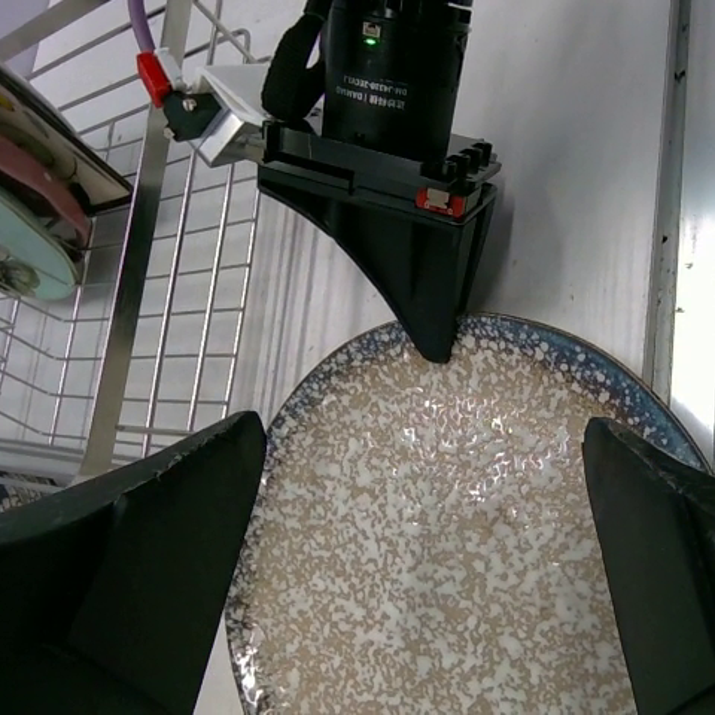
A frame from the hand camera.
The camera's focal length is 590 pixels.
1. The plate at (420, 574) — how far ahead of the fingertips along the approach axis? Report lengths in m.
0.020 metres
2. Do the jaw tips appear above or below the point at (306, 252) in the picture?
below
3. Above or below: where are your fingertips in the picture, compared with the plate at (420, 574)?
above
